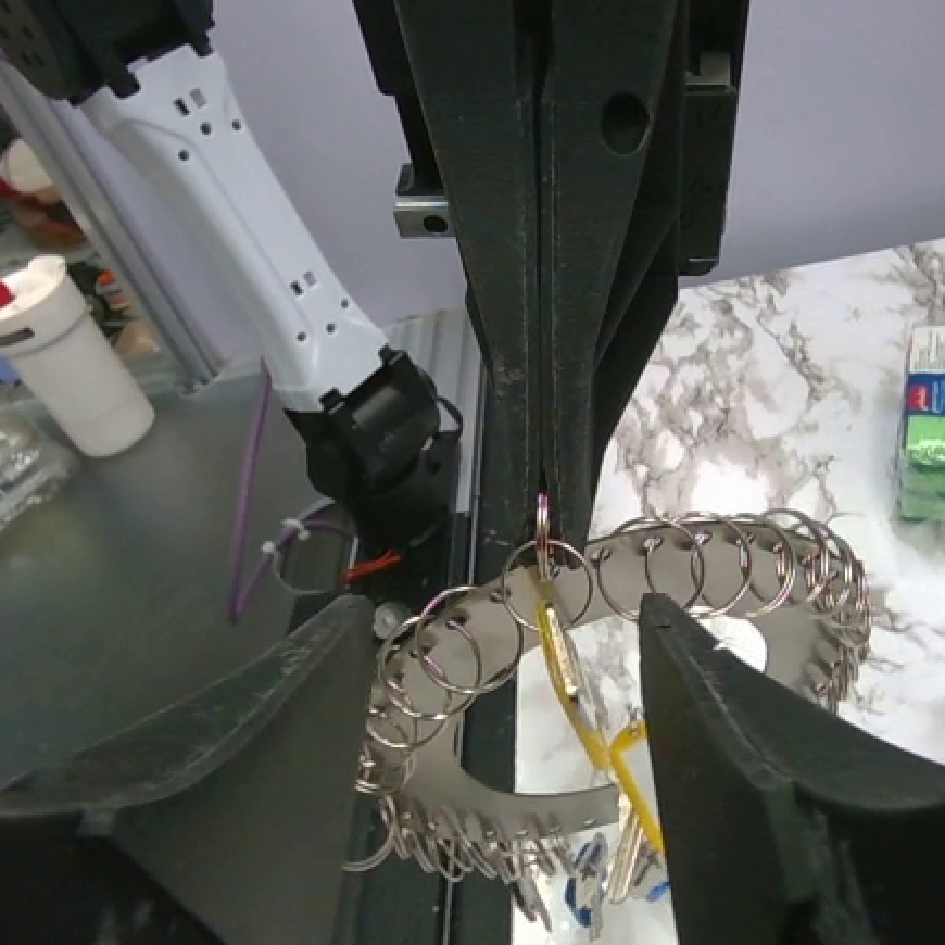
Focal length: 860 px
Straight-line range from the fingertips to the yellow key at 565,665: 2.3 centimetres.
